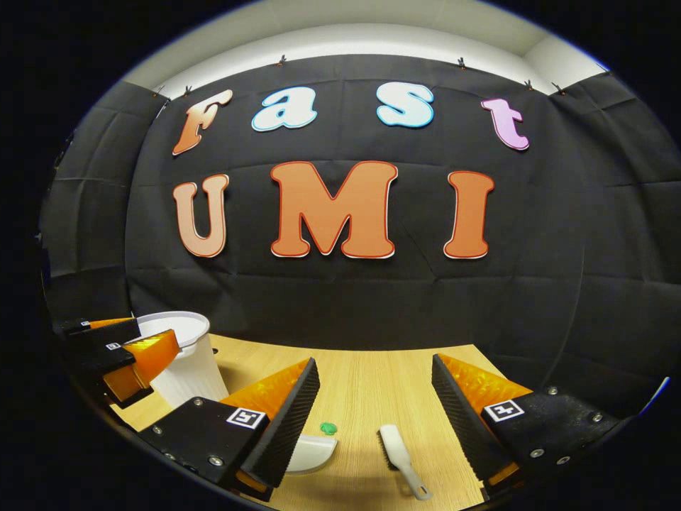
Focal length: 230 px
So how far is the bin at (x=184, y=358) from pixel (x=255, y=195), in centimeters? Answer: 55.2 centimeters
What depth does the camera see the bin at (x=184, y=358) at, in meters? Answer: 0.307 meters
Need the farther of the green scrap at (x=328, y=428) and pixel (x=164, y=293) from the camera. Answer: Pixel (x=164, y=293)
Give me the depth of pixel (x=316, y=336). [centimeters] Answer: 73.9 centimeters
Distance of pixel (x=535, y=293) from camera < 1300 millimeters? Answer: Yes
